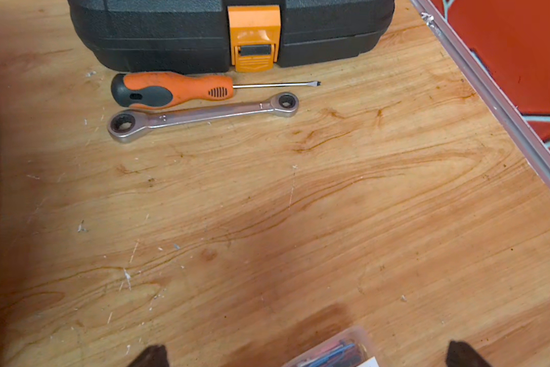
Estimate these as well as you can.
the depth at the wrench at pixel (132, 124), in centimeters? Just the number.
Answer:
24.4
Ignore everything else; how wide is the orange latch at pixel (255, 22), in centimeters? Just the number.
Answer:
3.6
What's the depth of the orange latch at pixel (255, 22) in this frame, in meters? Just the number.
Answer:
0.242
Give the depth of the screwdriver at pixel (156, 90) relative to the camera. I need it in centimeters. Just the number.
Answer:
24.4
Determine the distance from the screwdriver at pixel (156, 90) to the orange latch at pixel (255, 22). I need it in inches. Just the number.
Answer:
3.3
